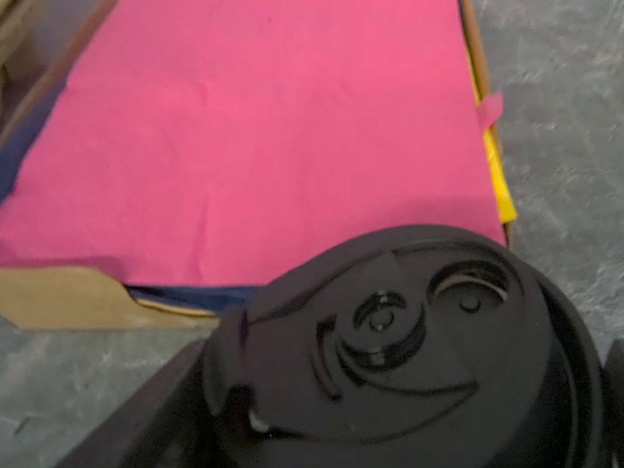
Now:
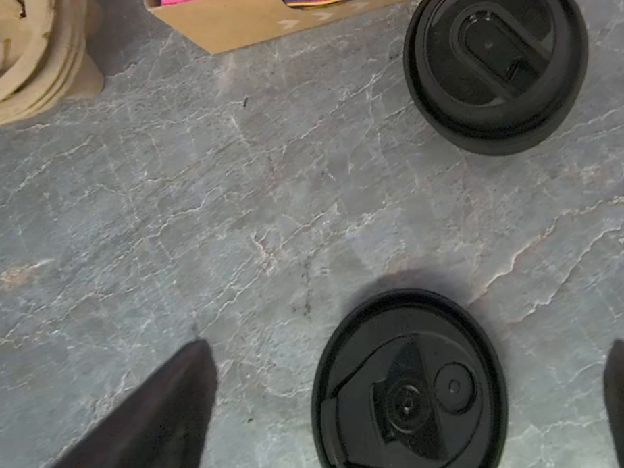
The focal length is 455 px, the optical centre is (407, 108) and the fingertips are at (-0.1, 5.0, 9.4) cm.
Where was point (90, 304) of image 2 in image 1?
out of view
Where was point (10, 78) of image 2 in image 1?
out of view
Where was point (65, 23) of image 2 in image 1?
out of view
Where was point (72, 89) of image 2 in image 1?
out of view
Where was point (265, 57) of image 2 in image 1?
[90, 356]
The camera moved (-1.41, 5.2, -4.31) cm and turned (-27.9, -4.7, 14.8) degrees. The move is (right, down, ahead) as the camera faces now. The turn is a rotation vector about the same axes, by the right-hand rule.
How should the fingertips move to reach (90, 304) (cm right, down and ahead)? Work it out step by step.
Same point in image 1: out of view, so can't triangulate
Depth ≈ 25.6 cm
Right of the camera ≈ -17.9 cm
Down from the camera ≈ 10.4 cm
Offset = (right, down, depth) - fingertips = (-17.9, 10.4, 25.6) - (-0.1, 5.0, 9.4) = (-17.8, 5.4, 16.2) cm
Between the fingers? no
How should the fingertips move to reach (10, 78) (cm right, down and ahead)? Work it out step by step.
Same point in image 1: out of view, so can't triangulate
Depth ≈ 22.0 cm
Right of the camera = (x - centre x) × depth / focal length = (10 - 407) × 22.0 / 455 = -19.2 cm
Down from the camera = (y - centre y) × depth / focal length = (78 - 108) × 22.0 / 455 = -1.5 cm
Offset = (right, down, depth) - fingertips = (-19.2, -1.5, 22.0) - (-0.1, 5.0, 9.4) = (-19.1, -6.5, 12.6) cm
Between the fingers? no
